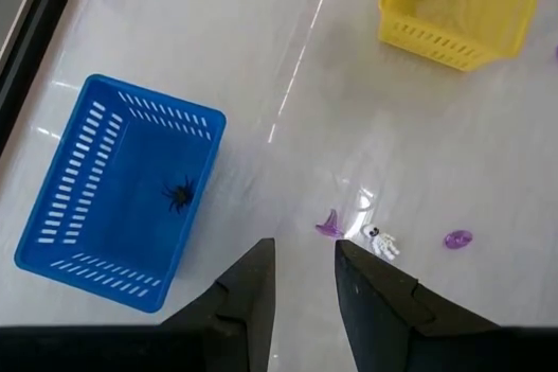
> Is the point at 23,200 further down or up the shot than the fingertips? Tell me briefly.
The point at 23,200 is further up in the shot.
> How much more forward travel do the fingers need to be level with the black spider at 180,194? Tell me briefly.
Still 18.6 centimeters.
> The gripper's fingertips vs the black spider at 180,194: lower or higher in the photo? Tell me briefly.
In the photo, the gripper's fingertips appear lower than the black spider at 180,194.
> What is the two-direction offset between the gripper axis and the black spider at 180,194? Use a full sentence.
The gripper should go 9.4 centimeters to the left and 4.8 centimeters down.
